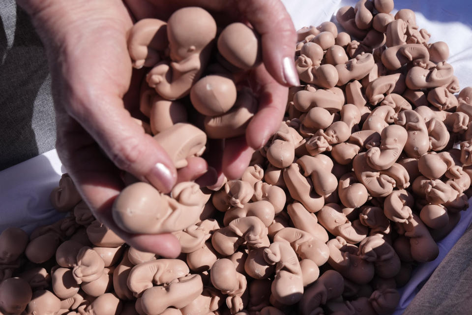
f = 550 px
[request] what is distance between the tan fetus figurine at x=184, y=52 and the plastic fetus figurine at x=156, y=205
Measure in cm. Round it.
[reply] About 9 centimeters.
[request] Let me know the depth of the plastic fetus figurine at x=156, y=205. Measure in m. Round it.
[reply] About 0.30 meters.
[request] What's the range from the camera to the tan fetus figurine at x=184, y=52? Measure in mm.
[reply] About 321 millimeters.
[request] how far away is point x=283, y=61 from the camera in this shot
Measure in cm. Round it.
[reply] About 32 centimeters.
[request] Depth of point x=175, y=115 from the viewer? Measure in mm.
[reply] About 334 millimeters.
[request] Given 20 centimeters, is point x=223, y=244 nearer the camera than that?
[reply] Nope.
